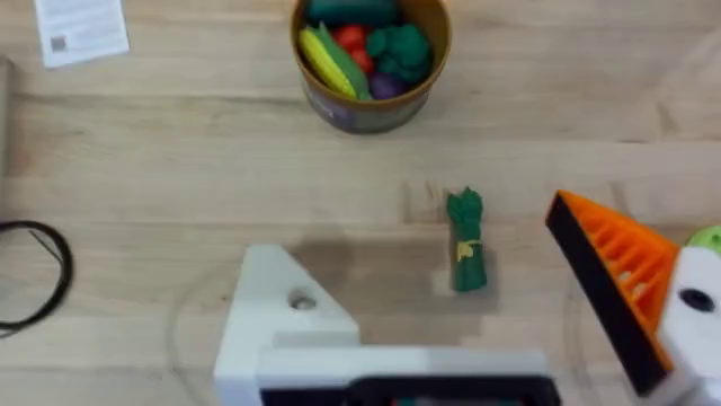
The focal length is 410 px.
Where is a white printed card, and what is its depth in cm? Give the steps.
Location: (78, 27)
Edge pixels: (39, 35), (124, 22)
Apparent size = √((124 − 39)² + (35 − 22)²) = 86 px
True size ≈ 9.6 cm
Depth = focal length × true size / apparent size = 410 × 9.6 / 86 = 45.8 cm
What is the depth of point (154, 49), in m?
0.475
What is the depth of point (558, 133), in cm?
46.0
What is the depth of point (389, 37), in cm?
39.8
